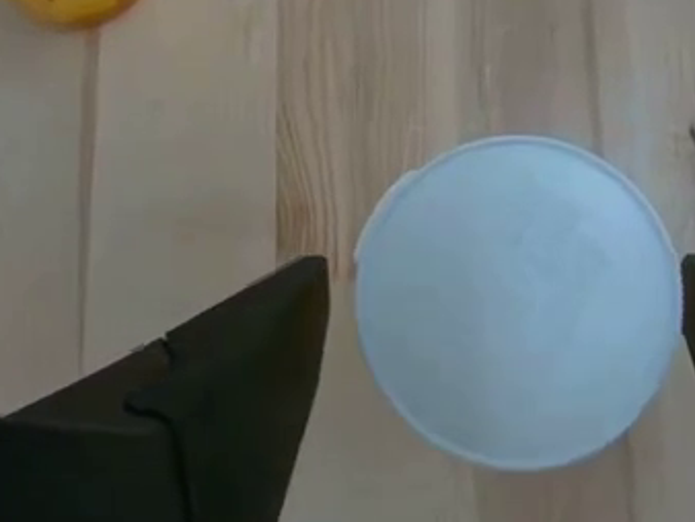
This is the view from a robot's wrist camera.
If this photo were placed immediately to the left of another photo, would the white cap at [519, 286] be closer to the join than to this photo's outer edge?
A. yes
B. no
A.
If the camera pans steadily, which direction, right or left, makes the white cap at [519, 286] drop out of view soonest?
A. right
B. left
B.
